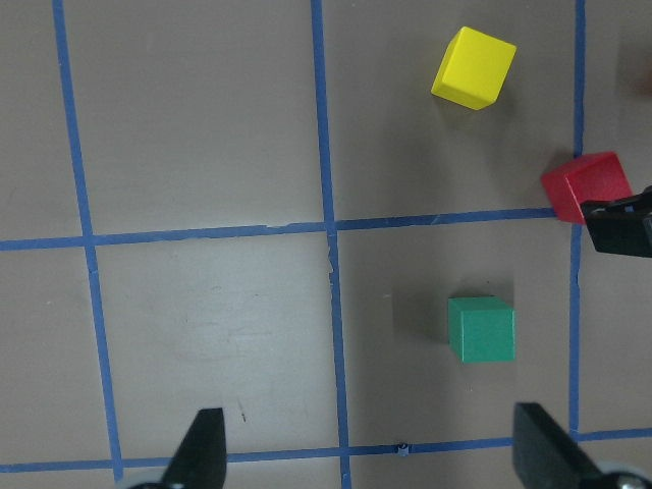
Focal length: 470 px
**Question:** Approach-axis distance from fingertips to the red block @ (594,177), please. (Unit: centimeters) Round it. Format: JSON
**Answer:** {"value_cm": 26}

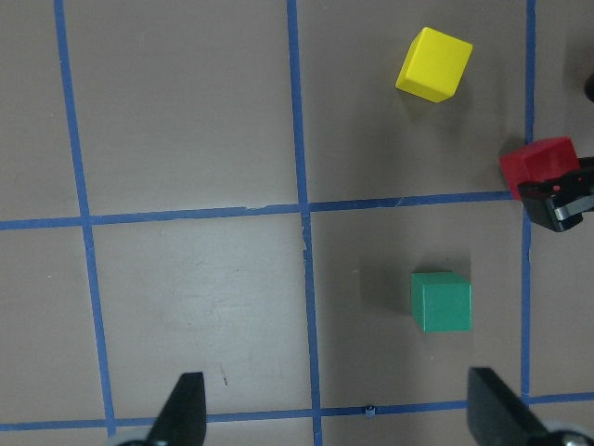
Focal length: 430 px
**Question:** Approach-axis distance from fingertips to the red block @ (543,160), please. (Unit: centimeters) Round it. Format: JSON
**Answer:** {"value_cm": 26}

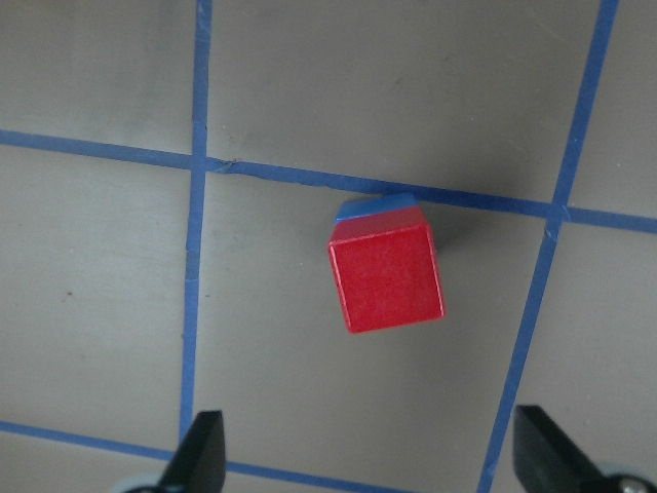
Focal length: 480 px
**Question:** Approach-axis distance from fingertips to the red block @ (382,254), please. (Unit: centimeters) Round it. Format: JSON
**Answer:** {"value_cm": 7}

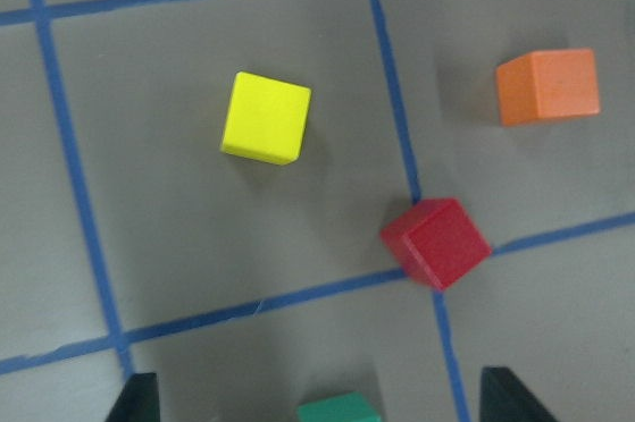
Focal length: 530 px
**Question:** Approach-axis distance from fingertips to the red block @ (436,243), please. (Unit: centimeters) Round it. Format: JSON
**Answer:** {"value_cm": 20}

